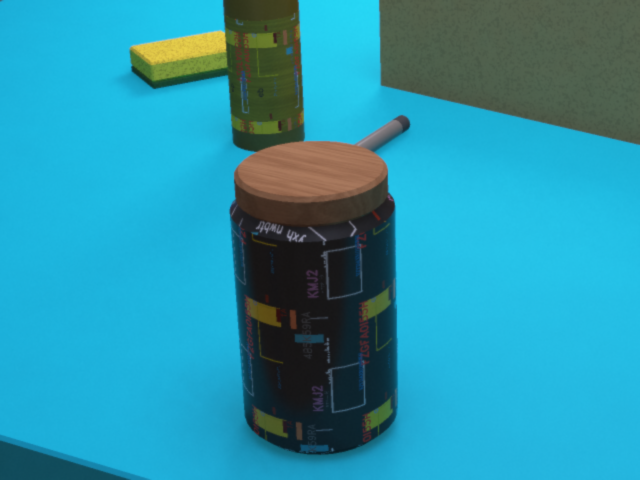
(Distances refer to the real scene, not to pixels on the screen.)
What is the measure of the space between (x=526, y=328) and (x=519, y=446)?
0.119 meters

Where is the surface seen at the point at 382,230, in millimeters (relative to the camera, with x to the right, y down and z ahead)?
(29, -4, 611)

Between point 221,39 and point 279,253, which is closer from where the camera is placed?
point 279,253

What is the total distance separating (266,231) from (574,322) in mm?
239

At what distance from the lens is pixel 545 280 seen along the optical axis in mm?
810

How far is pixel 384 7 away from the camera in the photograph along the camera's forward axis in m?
1.119

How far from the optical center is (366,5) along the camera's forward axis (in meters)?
1.387

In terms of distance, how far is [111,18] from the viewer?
4.524 feet

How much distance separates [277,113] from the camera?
1.008 metres

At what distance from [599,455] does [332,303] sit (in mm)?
154

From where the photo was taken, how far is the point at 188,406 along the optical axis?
0.696 metres

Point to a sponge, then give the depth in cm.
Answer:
(180, 59), 116.7 cm

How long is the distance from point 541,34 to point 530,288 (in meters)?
0.297

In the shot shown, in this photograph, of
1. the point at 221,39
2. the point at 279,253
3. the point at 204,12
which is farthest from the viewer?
the point at 204,12

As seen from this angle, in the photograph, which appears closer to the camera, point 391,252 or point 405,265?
point 391,252

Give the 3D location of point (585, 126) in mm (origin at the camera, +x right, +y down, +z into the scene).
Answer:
(207, -88, 1030)

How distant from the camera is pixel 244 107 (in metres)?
1.009

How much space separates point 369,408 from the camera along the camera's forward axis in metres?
0.642
